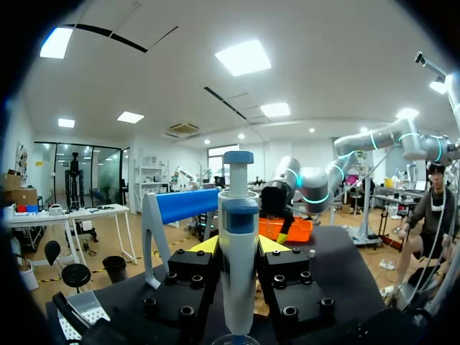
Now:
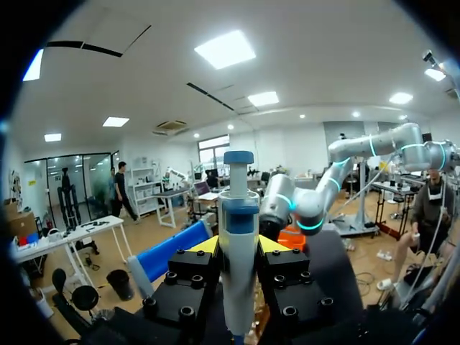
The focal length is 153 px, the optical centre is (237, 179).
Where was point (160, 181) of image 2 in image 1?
[168, 182]
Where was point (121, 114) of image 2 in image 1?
[137, 110]
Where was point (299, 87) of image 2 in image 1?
[310, 100]
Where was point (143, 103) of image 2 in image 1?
[160, 102]
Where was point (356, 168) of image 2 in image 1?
[361, 183]
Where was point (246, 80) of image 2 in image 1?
[260, 89]
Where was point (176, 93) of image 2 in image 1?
[192, 96]
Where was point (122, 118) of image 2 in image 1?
[137, 114]
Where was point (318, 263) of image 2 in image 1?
[324, 248]
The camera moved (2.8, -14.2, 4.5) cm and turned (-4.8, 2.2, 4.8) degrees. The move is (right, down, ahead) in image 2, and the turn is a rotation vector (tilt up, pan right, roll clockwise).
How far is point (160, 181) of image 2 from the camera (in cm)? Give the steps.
Same point in image 1: (168, 182)
Lens distortion: too large to triangulate
Estimated depth ≈ 463.9 cm
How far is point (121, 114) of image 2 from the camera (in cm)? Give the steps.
Same point in image 1: (137, 110)
Lens distortion: too large to triangulate
Estimated depth ≈ 233.9 cm
